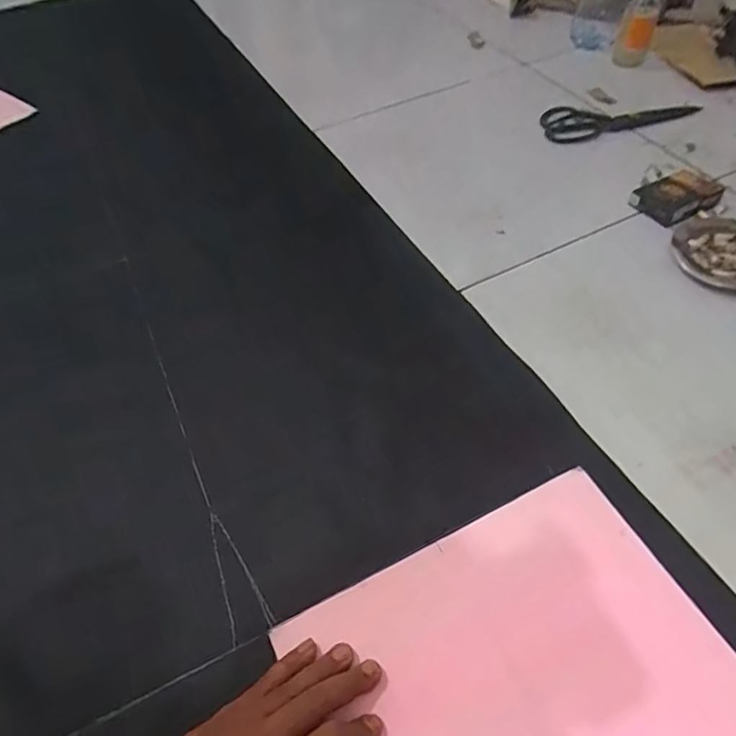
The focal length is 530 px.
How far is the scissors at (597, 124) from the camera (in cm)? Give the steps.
Edge pixels: (540, 116), (692, 115)
Physical span across the view ≈ 22.1 cm
Apparent span = √((692 - 540)² + (116 - 115)²) = 152 px
Depth = focal length × physical span / apparent span = 530 × 22.1 / 152 = 77.1 cm
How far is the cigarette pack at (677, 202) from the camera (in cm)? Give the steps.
Edge pixels: (628, 203), (724, 187)
Physical span across the view ≈ 11.9 cm
Apparent span = √((724 - 628)² + (203 - 187)²) = 97 px
Depth = focal length × physical span / apparent span = 530 × 11.9 / 97 = 65.0 cm
